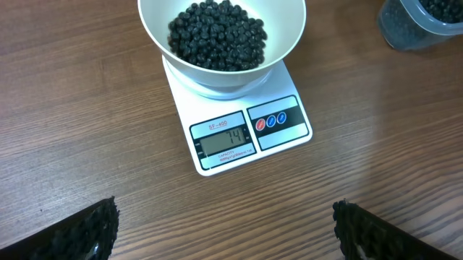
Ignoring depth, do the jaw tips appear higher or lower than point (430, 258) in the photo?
higher

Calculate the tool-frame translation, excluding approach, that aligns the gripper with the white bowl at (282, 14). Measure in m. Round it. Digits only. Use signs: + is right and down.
0.06, -0.07

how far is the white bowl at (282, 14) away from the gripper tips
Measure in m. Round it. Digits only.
0.26

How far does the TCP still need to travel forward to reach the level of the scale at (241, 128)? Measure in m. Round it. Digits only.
0.19

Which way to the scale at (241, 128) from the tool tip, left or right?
right

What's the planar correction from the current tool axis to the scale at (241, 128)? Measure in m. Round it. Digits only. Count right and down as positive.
0.01, 0.05

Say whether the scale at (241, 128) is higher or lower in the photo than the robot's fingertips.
higher

